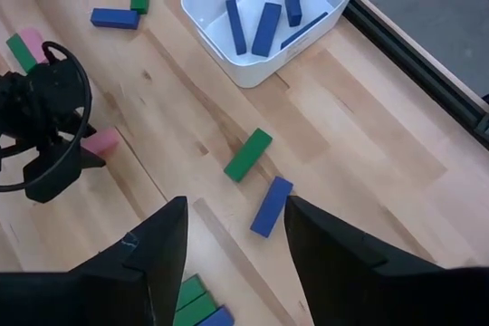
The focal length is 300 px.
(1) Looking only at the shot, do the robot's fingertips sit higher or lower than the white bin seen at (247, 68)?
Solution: lower
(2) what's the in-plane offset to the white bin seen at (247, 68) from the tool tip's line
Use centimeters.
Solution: right 2.8 centimeters, up 3.6 centimeters
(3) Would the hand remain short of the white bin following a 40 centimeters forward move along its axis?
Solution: no
